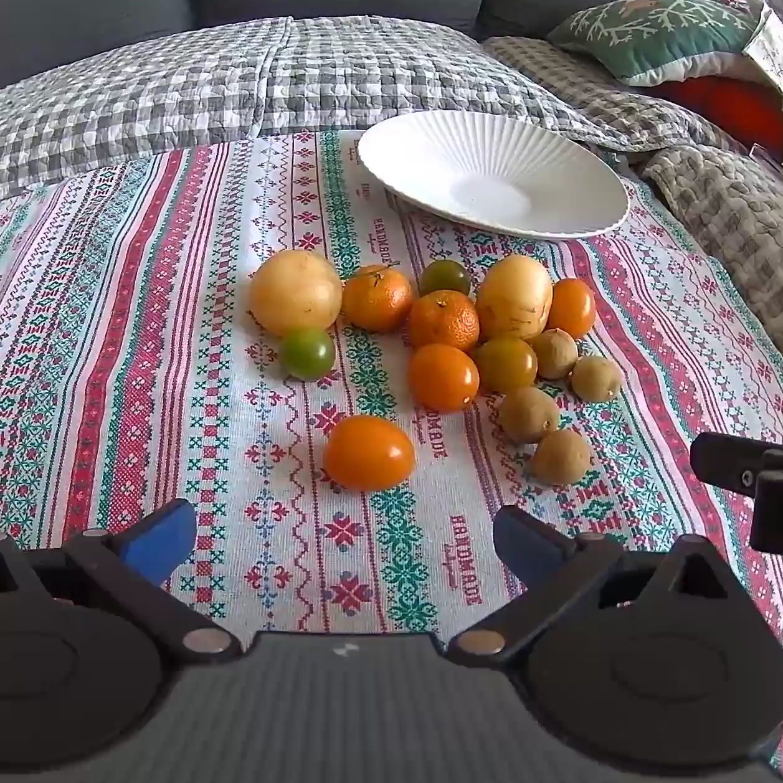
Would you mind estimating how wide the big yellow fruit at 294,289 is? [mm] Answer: 49 millimeters
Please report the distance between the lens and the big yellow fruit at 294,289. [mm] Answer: Close to 230 millimeters.
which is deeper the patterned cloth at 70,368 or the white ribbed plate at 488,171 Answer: It would be the white ribbed plate.
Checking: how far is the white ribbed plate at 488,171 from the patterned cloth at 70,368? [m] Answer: Around 0.356 meters, point to point.
